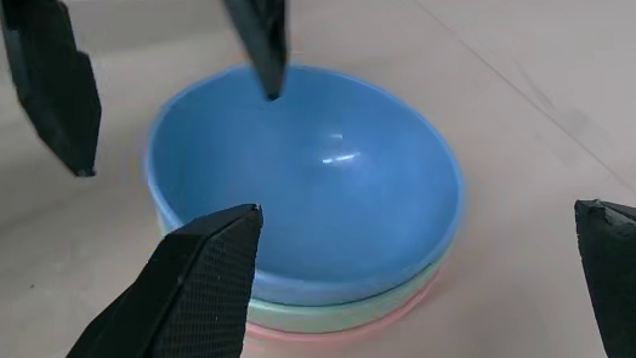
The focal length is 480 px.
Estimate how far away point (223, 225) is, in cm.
8.4
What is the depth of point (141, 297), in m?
0.064
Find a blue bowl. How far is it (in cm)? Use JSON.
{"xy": [355, 183], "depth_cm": 26.2}
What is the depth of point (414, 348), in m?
0.225
